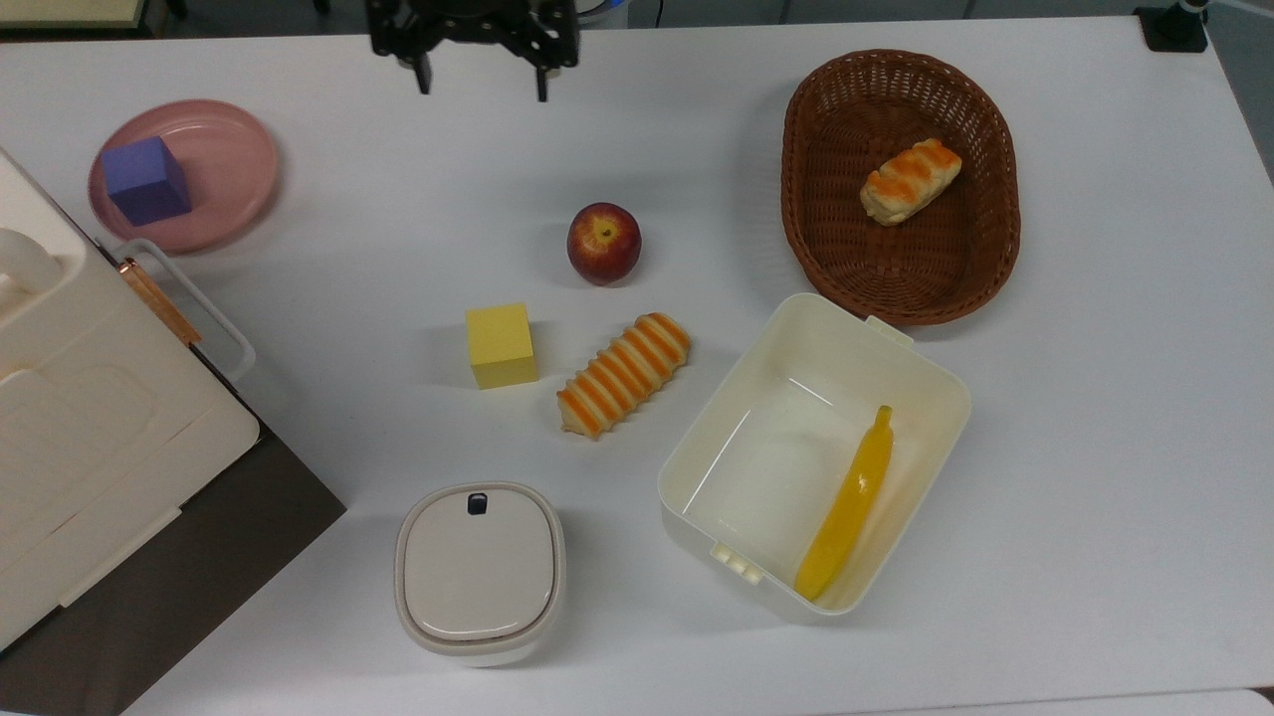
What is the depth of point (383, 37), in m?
0.638
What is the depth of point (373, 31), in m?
0.633
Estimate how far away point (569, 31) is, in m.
0.626
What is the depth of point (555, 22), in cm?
61.7
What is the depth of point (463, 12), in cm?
57.7
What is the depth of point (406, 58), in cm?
65.6
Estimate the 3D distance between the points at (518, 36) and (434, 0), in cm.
7.5
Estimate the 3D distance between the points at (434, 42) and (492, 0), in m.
0.077
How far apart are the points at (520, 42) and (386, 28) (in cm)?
9.5
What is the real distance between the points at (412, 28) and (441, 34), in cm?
4.4
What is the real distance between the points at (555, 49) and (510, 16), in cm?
4.9
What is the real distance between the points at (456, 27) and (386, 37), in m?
0.060
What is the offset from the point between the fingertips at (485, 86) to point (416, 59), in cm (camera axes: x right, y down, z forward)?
-4.3, -0.6, -4.5
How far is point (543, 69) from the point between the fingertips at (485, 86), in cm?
6.5
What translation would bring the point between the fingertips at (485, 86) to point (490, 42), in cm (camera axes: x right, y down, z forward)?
1.4, -1.2, -6.3
